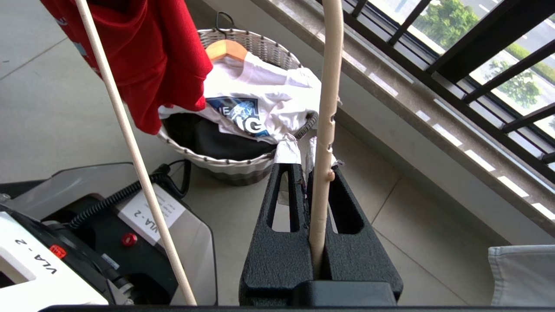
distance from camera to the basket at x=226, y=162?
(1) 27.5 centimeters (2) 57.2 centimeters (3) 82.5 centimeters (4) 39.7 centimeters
2
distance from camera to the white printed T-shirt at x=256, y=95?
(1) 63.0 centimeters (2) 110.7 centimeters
1
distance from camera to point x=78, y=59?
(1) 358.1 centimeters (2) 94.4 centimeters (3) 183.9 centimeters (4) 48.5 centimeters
2
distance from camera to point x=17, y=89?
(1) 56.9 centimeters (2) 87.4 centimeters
2
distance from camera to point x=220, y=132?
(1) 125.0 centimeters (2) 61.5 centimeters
2
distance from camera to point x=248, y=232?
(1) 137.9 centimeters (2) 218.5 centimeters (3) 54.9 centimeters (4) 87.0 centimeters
4
